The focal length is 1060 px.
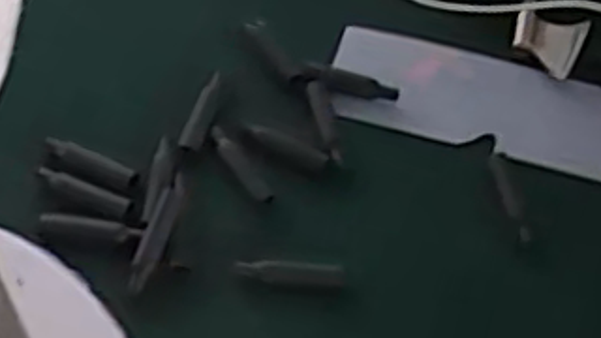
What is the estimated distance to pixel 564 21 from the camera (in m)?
0.414

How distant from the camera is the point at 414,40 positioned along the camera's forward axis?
42.2 cm

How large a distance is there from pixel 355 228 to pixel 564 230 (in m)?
0.074

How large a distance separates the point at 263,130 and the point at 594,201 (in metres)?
0.124

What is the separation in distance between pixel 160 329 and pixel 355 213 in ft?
0.259

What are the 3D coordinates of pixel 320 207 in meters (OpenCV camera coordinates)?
(0.007, 0.014, 0.379)

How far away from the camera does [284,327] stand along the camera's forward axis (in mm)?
355

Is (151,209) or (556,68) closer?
(151,209)

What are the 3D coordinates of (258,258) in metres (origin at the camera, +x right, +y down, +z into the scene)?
(-0.014, 0.031, 0.366)

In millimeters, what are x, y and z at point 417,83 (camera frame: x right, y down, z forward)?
(45, -33, 409)

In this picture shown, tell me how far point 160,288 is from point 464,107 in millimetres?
133

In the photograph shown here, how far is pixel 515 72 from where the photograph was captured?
41.0 cm

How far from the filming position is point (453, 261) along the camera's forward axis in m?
0.362

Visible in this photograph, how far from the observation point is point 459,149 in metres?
0.396

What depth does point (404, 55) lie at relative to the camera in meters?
0.420

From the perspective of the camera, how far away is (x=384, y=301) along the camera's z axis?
0.356 metres

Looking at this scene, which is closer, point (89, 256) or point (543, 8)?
point (89, 256)

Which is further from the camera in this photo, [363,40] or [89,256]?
[363,40]

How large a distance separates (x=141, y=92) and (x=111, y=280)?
133 millimetres

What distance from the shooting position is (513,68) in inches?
16.19

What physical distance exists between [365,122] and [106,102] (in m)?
0.131
